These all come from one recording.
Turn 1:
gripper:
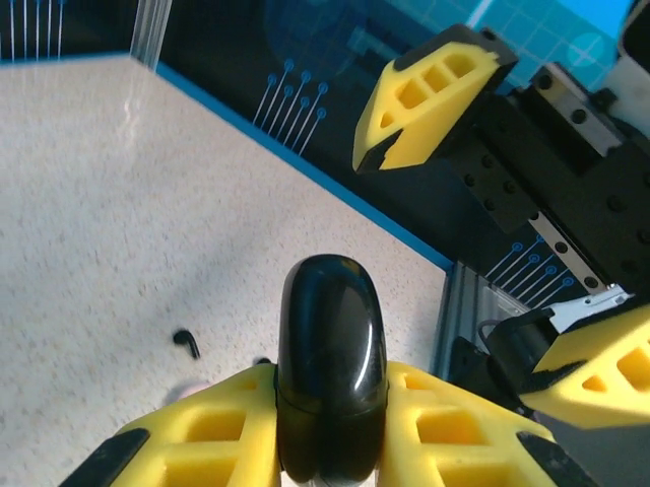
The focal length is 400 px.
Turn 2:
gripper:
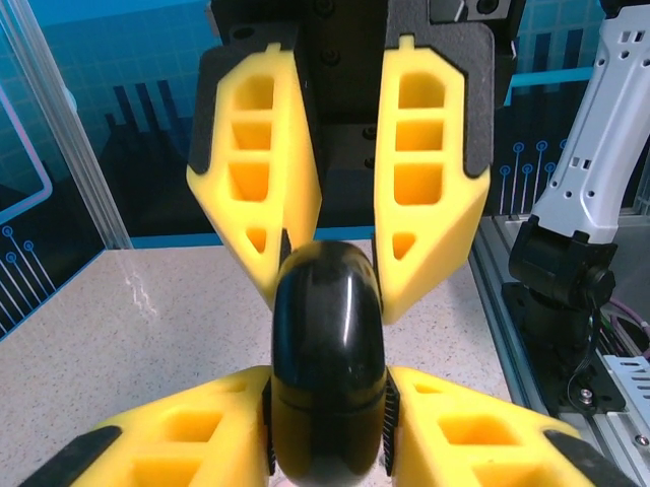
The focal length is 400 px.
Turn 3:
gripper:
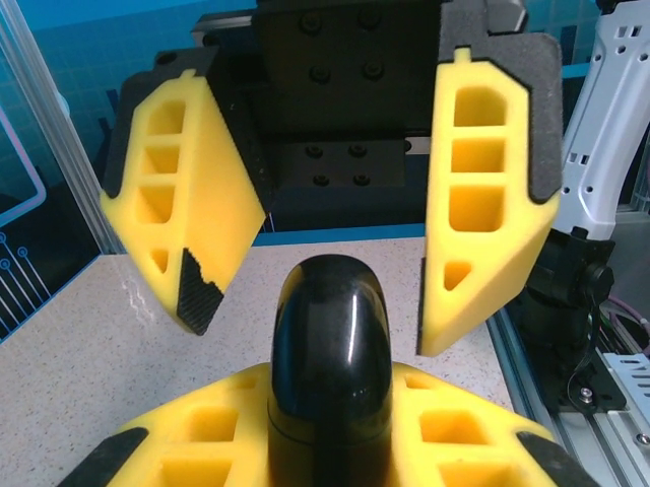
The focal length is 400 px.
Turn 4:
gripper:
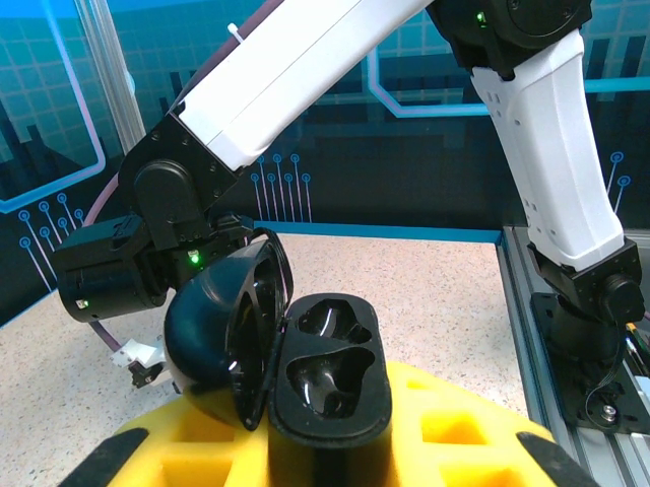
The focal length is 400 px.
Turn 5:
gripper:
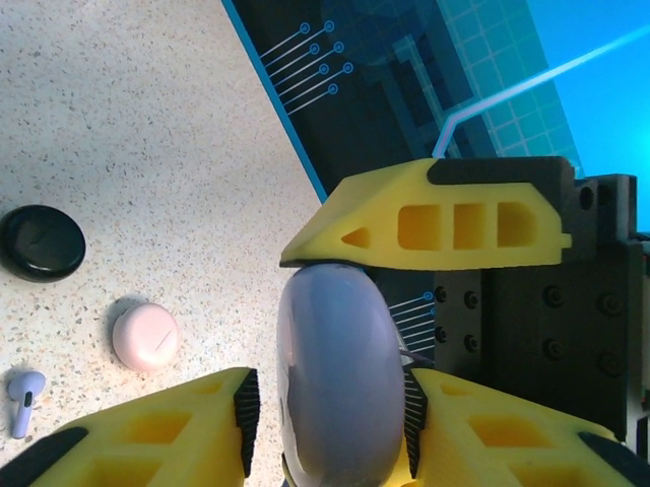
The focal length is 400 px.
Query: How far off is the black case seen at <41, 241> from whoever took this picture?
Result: Close to 23.4cm.
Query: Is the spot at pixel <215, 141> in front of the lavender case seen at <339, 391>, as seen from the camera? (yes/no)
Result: No.
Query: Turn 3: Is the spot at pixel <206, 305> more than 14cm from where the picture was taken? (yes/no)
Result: No.
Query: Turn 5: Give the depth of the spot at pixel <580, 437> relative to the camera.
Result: About 6.1cm from the camera.
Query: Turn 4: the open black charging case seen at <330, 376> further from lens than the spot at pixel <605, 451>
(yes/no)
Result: No.
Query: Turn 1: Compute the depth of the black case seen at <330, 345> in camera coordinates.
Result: Depth: 6.6cm.
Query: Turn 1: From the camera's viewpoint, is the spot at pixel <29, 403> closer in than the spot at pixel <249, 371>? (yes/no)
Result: No.
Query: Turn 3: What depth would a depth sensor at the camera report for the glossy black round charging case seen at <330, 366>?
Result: I'd estimate 5.6cm.
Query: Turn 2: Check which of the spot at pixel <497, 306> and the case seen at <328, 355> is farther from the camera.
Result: The spot at pixel <497, 306> is deeper.
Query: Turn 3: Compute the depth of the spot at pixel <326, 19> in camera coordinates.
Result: 10.7cm, roughly.
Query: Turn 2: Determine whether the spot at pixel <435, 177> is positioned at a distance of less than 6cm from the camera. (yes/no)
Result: No.
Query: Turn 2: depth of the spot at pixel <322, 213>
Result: It's about 77.3cm away.
